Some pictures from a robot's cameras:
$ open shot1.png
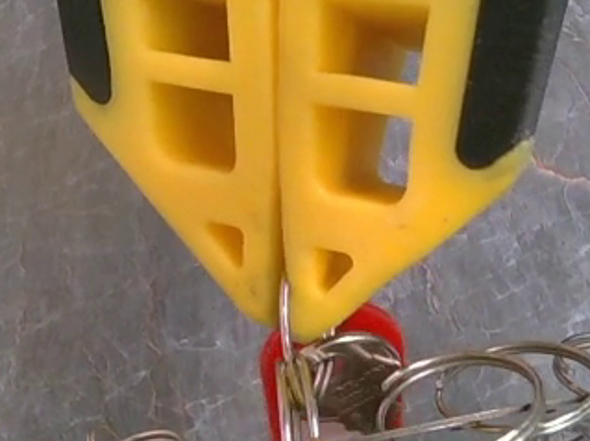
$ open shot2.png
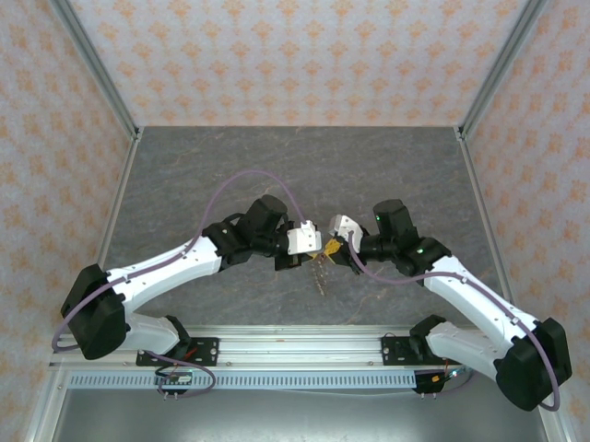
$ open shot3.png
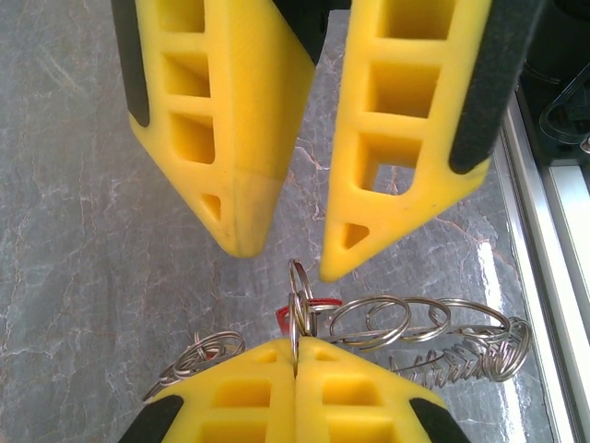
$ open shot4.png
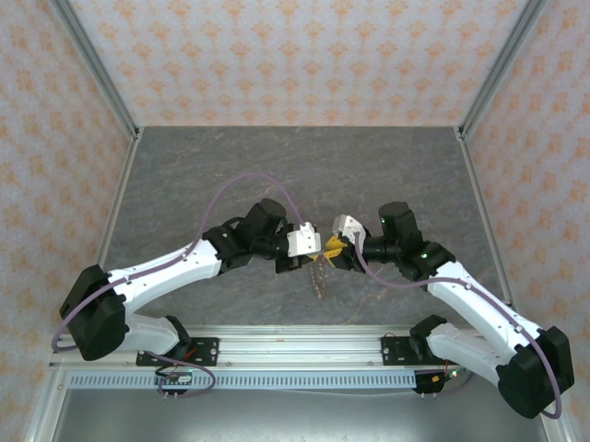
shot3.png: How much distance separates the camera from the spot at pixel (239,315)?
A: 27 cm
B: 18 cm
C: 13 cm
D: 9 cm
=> A
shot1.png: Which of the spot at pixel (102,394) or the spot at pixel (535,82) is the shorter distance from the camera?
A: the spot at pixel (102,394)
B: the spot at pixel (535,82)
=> B
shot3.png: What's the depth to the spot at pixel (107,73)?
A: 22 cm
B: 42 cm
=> B
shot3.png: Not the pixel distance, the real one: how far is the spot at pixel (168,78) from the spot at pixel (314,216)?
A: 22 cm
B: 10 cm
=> A
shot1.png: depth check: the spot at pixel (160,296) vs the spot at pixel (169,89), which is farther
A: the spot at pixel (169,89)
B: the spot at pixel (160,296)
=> B
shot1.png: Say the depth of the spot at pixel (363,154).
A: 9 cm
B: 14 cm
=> A
